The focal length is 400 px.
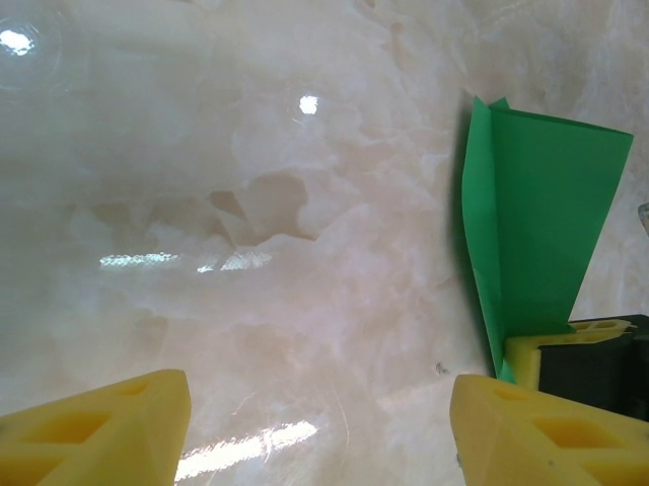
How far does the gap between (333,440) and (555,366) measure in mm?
108

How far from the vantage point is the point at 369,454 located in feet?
0.597

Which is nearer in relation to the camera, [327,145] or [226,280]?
[226,280]

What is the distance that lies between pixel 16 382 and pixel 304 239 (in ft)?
0.336

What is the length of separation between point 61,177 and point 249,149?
6.2 cm

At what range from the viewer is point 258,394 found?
0.497 ft

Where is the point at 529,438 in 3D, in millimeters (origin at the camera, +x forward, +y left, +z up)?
(64, -34, -31)

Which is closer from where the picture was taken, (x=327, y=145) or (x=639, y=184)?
(x=327, y=145)

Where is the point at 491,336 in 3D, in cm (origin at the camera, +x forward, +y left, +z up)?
(21.9, -9.5, -5.0)

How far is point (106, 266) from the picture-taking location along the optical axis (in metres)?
0.122

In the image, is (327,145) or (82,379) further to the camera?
(327,145)

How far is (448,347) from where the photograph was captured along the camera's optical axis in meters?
0.212

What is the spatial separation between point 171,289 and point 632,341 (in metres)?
0.187

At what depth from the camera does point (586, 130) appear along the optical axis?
0.202 m

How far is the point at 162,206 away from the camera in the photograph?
131 millimetres

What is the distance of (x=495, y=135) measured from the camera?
0.742 feet

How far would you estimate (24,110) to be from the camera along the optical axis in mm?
110

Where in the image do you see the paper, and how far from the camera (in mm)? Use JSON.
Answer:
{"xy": [532, 212], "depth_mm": 216}
